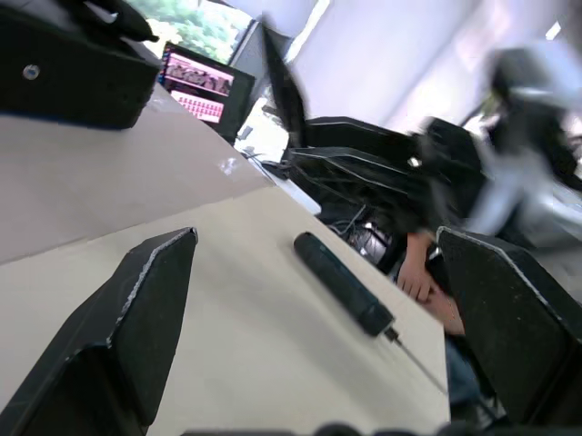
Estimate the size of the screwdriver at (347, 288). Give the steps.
Physical size ≈ 16.4 cm
Opposite edges: (300, 234), (385, 331)
Apparent size = √((385 − 300)² + (331 − 234)²) = 129 px
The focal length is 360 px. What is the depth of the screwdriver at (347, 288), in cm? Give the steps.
Distance from the camera = focal length × physical size ÷ apparent size = 360 × 16.4 ÷ 129 = 45.8 cm
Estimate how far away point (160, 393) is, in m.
0.073
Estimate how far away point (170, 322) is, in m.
0.080
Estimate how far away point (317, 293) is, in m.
0.429
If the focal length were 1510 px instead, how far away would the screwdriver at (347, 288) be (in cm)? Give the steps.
Distance from the camera = focal length × physical size ÷ apparent size = 1510 × 16.4 ÷ 129 = 192.0 cm
